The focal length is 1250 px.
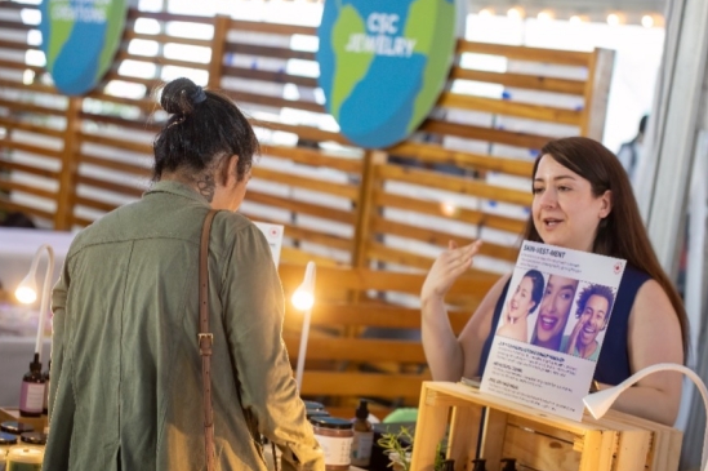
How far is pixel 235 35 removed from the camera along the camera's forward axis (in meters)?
9.81

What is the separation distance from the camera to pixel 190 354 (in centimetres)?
222

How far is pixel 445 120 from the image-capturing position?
6.55m

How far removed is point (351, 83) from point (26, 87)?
4223 mm

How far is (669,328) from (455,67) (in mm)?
3545

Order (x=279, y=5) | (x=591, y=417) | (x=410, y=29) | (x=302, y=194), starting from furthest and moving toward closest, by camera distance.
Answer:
(x=279, y=5) > (x=302, y=194) > (x=410, y=29) > (x=591, y=417)

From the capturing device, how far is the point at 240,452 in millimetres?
2261

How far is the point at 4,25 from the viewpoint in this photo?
10.4 m

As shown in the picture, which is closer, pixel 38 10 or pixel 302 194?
pixel 302 194

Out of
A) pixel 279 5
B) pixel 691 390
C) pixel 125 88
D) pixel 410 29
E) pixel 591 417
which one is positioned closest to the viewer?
pixel 591 417

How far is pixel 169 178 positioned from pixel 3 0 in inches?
344

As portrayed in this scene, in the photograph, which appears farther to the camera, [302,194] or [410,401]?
[302,194]

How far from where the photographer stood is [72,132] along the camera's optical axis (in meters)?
9.52

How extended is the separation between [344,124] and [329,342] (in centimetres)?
177

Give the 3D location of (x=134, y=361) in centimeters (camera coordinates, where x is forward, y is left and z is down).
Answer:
(222, 39, 22)

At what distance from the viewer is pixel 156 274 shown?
2.21 m

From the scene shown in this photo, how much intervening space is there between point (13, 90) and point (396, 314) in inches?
248

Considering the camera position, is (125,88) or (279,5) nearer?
(125,88)

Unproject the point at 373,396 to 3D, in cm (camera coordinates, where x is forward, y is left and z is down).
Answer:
(607, -9, 78)

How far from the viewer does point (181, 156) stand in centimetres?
234

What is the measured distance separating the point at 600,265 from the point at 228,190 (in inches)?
33.4

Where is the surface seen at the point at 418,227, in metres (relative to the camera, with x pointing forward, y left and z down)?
(6.77, -0.35, -0.04)

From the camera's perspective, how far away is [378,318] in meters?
5.57
